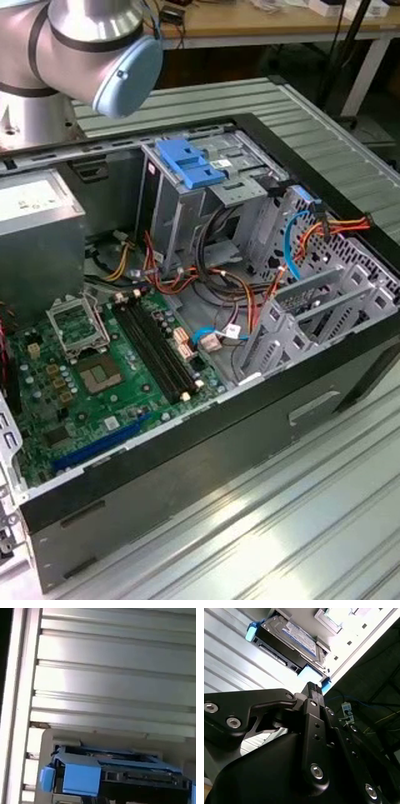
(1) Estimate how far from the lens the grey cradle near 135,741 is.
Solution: That's 378 mm.
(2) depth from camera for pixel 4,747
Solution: It's 364 mm away.
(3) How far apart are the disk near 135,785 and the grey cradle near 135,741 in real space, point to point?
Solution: About 159 mm apart.
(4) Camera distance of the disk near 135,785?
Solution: About 221 mm.
